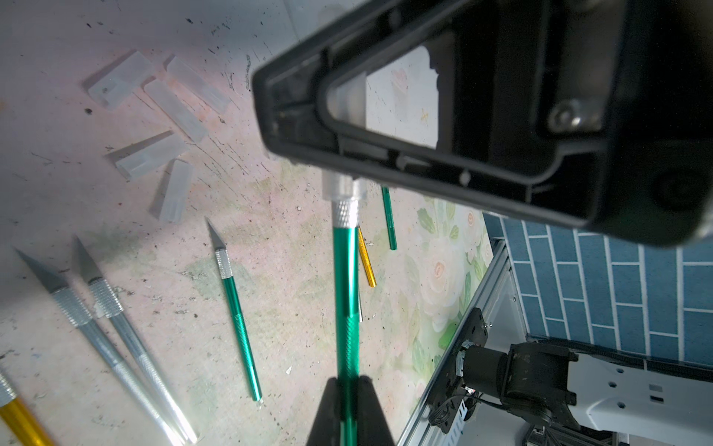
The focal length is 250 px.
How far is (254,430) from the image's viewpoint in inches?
7.78

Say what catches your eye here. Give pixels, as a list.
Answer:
- green carving knife (347, 290)

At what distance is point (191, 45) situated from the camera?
0.179m

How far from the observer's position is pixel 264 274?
207mm

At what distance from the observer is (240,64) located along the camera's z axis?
0.201 meters

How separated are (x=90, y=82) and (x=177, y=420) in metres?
0.201

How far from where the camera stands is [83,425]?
137 mm

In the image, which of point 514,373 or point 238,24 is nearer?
point 238,24

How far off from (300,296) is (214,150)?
13.1 cm

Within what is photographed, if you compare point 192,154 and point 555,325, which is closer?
point 192,154

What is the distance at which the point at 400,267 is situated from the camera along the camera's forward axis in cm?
32.6

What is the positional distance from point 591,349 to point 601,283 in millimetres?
176

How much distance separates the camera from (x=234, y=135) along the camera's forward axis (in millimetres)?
196

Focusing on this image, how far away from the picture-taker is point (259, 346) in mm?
203

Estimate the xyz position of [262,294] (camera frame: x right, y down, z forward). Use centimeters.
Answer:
(-7.1, 4.3, 20.5)

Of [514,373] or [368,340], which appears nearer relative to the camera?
[368,340]

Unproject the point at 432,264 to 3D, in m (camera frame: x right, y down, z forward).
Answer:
(0.126, 0.038, 0.379)

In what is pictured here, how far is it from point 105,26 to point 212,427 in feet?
0.822
